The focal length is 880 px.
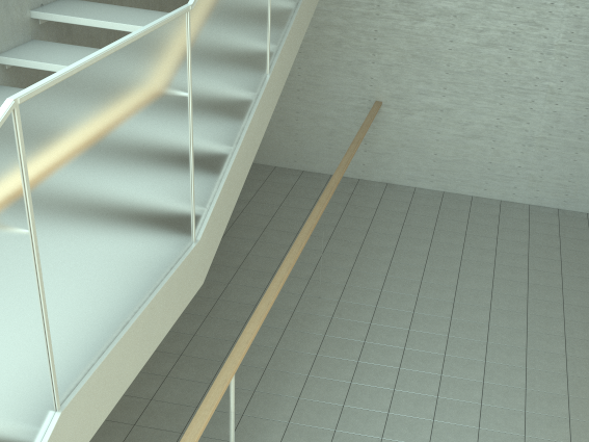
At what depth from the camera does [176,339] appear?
6891mm

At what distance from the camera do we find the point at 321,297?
7708 mm

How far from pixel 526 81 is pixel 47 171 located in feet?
25.3

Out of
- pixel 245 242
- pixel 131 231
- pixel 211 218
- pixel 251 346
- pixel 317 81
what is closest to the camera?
pixel 131 231

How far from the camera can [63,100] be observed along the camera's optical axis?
2979mm

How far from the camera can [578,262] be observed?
878cm

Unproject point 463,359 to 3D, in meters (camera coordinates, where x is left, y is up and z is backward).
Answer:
(-1.32, -1.04, -6.86)

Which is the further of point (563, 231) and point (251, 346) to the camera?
point (563, 231)

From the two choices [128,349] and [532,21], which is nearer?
[128,349]

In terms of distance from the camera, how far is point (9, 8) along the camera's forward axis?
230 inches

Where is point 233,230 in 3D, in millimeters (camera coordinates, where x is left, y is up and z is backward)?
(589, -106, -8941)

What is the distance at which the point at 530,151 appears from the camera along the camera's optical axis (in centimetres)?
1001

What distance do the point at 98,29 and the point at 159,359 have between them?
2.35m

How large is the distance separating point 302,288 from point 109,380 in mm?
4484

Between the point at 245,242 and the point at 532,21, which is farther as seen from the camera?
the point at 532,21

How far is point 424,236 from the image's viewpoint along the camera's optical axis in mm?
9126

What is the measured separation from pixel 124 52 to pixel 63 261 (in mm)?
809

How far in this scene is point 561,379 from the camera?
6661mm

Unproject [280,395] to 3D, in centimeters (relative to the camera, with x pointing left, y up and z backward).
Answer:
(11, -120, -622)

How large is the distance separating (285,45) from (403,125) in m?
4.58

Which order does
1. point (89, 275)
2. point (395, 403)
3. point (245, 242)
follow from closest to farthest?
point (89, 275)
point (395, 403)
point (245, 242)

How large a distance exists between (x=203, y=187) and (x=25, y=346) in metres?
1.83

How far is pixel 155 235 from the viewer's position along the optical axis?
3886mm
